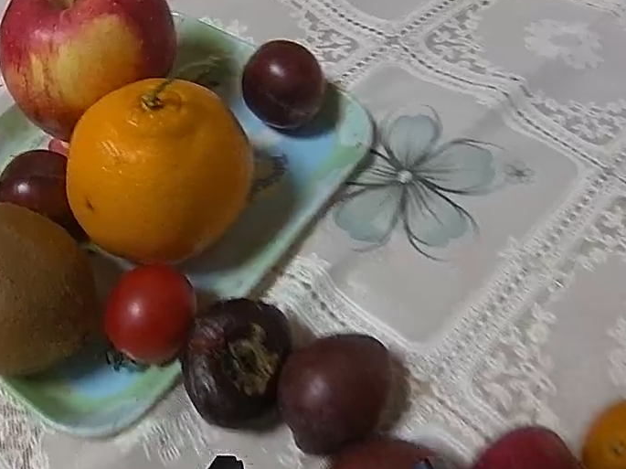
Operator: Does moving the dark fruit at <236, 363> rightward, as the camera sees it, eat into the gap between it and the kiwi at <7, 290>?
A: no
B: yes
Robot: A: no
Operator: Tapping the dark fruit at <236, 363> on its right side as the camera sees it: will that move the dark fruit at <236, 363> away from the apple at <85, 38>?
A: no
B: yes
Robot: A: no
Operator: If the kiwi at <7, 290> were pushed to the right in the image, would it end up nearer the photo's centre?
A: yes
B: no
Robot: A: yes
